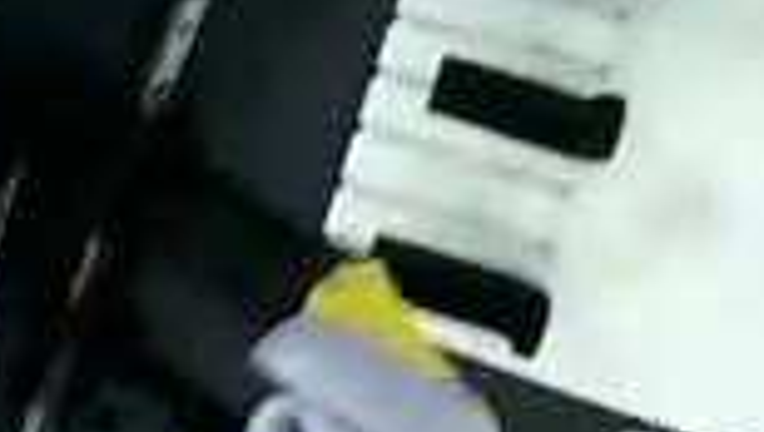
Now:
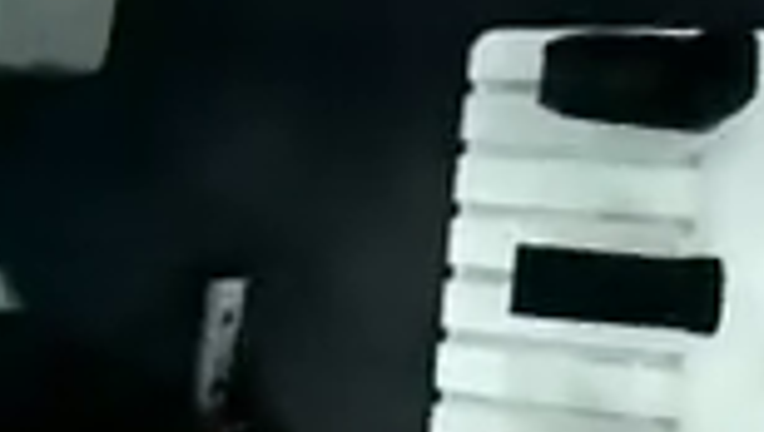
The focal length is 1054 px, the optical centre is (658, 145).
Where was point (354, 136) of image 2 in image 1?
out of view
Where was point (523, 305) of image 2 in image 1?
[438, 110]
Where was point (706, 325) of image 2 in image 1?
[601, 156]
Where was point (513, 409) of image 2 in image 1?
[408, 206]
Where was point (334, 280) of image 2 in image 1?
[270, 61]
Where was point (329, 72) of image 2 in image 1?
out of view
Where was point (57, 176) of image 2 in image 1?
out of view
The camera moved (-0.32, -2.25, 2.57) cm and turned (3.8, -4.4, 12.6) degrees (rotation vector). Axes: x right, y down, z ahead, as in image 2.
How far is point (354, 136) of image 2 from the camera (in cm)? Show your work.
Match in image 1: out of view, so can't triangulate
Depth by eye ≈ 35.5 cm
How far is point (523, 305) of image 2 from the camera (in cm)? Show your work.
Match in image 1: (438, 110)
Lens distortion: small
Without the rotation = (438, 110) rotated by (-3.8, 4.4, -12.6) degrees = (526, 219)
Parallax in y = 219 - 305 = -86 px
Pixels from centre = 219 - 145 = 74 px
Depth = (focal length · move down - pixels from centre · move ahead) / parallax = (1054 · (-2.25) - 74 · 2.57) / (-86) = (-2371.5 - 190.18) / (-86) = -2561.68 / (-86) = 29.8 cm
